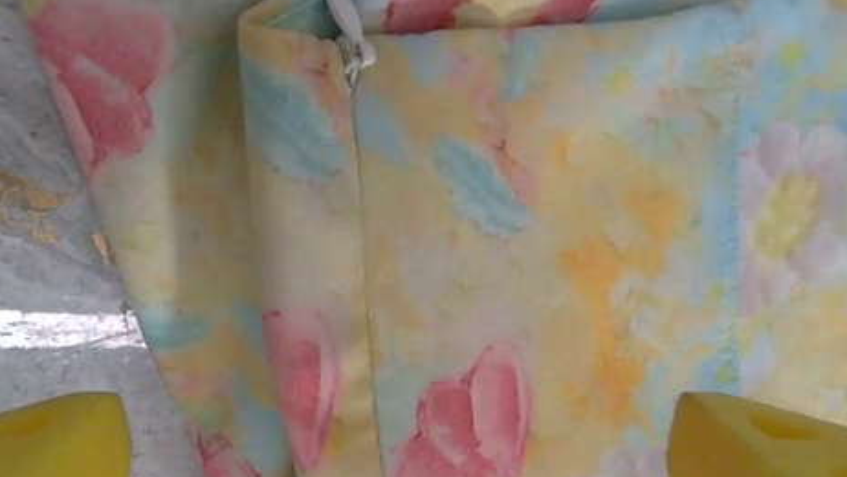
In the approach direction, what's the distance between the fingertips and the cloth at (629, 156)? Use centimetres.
Estimated 7.2 centimetres.
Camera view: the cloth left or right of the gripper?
The cloth? right.
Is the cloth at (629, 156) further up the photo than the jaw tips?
Yes.
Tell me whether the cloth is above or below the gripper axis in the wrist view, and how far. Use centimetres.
The cloth is 0.6 centimetres up.
